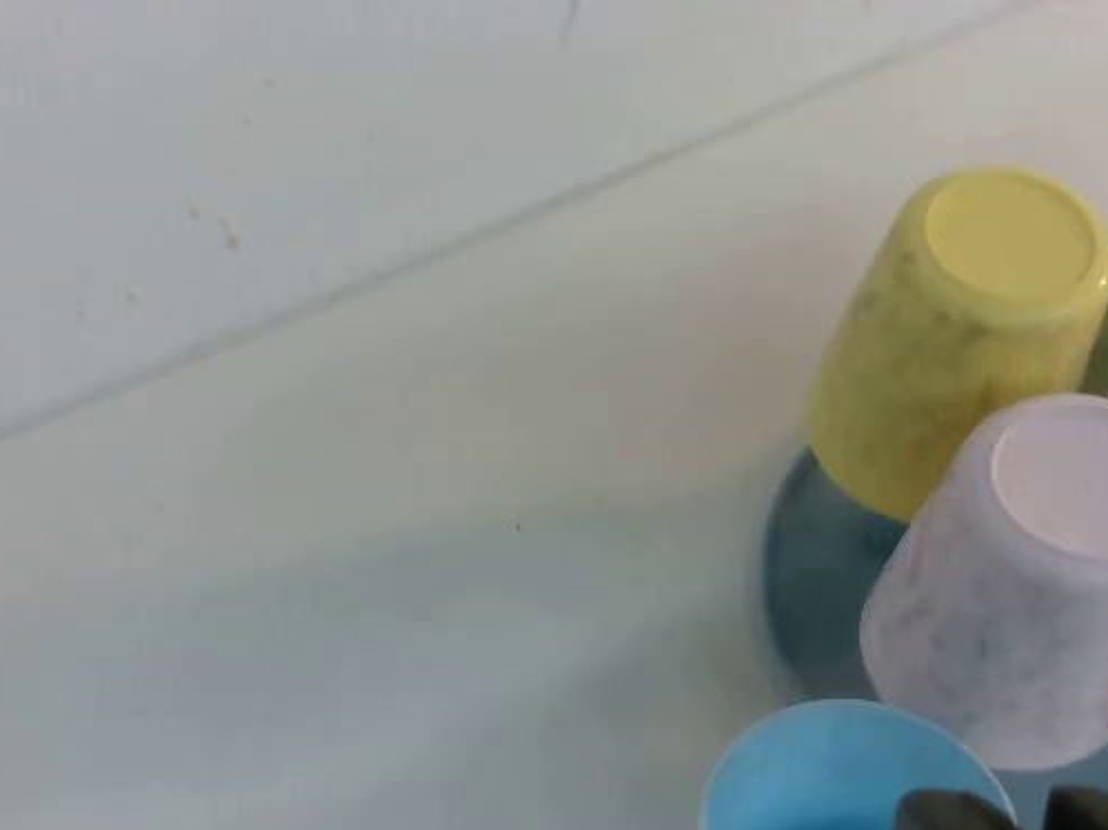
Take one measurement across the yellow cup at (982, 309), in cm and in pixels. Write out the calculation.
Physical span ≈ 10.5 cm
Endpoints: (872, 510), (1053, 181)
Span in pixels = √((1053 − 872)² + (510 − 181)²) = 376 px
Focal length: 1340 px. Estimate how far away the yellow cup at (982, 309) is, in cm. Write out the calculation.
Distance = focal length × physical span ÷ span in pixels = 1340 × 10.5 ÷ 376 = 37.4 cm
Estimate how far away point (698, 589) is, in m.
0.495
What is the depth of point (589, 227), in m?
0.588
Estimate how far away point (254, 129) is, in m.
0.482
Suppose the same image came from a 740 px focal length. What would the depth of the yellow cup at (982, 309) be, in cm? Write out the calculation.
Distance = focal length × physical span ÷ span in pixels = 740 × 10.5 ÷ 376 = 20.7 cm
